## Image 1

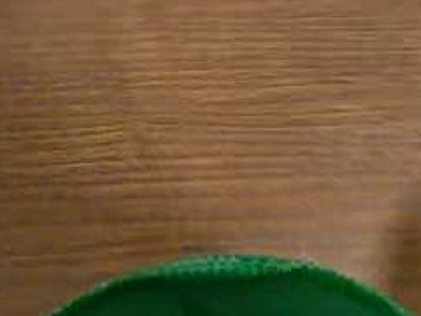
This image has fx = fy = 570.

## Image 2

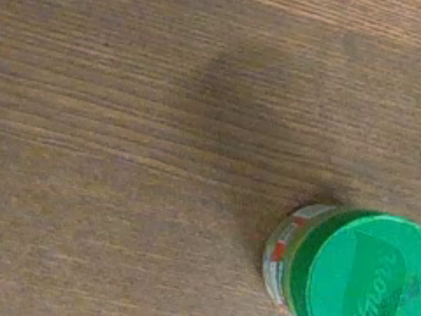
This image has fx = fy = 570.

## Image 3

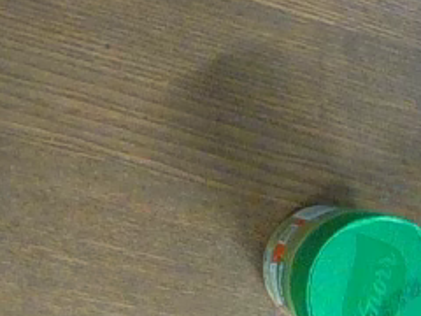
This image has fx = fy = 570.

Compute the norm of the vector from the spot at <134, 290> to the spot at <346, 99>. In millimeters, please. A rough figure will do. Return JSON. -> {"value_mm": 160}
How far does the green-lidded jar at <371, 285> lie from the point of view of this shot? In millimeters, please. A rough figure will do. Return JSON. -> {"value_mm": 236}
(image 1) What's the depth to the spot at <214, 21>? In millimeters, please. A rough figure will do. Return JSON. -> {"value_mm": 182}
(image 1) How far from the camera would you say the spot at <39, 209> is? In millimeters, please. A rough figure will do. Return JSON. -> {"value_mm": 169}
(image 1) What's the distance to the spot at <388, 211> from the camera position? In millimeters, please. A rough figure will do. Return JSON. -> {"value_mm": 180}
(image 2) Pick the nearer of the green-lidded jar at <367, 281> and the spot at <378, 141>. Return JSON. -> {"value": "green-lidded jar at <367, 281>"}
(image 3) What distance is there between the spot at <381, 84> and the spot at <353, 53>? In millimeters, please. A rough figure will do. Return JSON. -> {"value_mm": 24}
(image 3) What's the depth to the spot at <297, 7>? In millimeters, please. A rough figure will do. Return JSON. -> {"value_mm": 324}
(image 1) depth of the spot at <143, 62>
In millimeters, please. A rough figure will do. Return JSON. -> {"value_mm": 178}
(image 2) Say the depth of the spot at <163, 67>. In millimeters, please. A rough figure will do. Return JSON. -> {"value_mm": 313}
